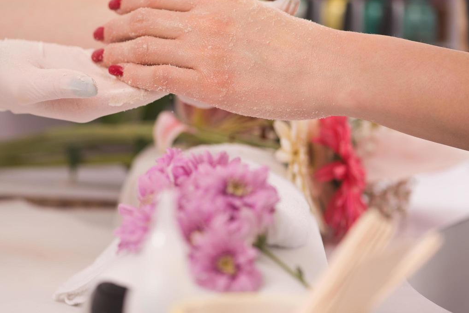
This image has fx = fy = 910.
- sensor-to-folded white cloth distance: 52.3 centimeters
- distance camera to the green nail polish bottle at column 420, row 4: 87.6 centimeters
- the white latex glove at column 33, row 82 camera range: 57.7 centimeters
